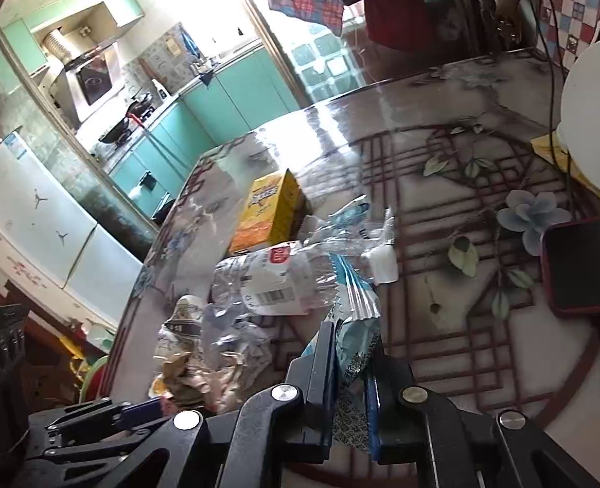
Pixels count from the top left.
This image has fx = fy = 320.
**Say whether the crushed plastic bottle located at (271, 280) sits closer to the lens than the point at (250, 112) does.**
Yes.

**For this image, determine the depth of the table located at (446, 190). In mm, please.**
Approximately 303 millimeters.

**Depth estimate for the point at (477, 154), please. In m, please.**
Approximately 0.313 meters.

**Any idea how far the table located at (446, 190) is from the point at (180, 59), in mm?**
Approximately 3388 millimeters.

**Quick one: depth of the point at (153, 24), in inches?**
Approximately 96.5 inches.

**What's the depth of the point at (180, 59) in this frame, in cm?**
Approximately 274.4 centimeters.

